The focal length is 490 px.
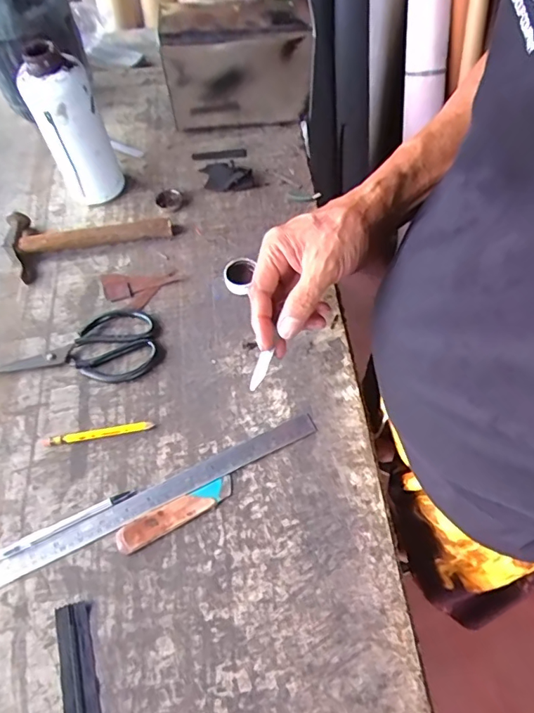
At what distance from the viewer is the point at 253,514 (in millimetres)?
526

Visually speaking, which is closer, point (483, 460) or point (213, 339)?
point (483, 460)

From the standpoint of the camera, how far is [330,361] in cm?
61.6

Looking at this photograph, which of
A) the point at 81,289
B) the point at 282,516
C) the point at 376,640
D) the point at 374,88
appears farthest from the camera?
the point at 374,88

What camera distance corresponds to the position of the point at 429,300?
12.04 inches

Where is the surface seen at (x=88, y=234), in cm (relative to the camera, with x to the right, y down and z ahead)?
(-26.0, -17.7, 71.3)

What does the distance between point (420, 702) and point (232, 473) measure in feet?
0.897

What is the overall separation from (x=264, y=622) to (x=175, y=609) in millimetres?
89

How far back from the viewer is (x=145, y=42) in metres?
1.088

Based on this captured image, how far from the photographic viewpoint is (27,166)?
81.8 cm

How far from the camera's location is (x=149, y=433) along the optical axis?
57.7cm

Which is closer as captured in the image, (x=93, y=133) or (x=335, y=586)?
(x=335, y=586)

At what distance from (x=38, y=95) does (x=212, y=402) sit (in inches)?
17.07

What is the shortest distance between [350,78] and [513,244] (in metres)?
1.403

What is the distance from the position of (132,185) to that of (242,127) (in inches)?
8.69

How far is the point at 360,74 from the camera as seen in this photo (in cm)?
144.5

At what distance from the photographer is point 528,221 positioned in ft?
0.772

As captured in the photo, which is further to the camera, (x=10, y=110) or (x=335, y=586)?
(x=10, y=110)

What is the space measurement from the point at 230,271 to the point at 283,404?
0.205 metres

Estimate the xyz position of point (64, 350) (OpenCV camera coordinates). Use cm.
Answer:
(-26.1, -0.8, 63.1)

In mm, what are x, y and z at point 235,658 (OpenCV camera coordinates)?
(-29, 284, 461)

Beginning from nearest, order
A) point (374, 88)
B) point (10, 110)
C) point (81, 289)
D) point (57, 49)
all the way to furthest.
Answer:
point (57, 49) → point (81, 289) → point (10, 110) → point (374, 88)

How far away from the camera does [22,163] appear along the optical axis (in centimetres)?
82.2
